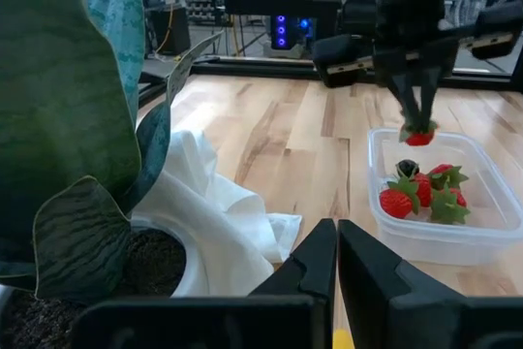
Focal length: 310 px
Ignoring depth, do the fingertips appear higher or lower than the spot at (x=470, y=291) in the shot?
higher

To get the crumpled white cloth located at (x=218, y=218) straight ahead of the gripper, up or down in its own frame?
down

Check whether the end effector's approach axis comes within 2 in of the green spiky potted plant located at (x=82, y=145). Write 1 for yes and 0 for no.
0

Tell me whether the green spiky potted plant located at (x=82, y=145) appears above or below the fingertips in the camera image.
above

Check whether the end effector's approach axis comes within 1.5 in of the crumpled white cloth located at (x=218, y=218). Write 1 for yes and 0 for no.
0

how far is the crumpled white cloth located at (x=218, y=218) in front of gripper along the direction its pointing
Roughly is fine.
7 cm

